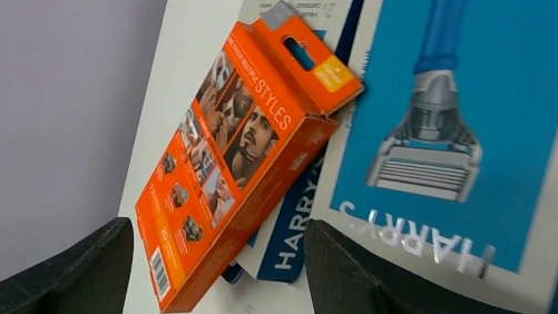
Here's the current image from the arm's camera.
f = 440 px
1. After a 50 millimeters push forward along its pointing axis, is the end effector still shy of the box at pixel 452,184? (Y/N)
N.
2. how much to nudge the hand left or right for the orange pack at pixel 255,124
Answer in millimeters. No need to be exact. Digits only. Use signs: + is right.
+23
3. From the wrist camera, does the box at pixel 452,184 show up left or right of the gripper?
right
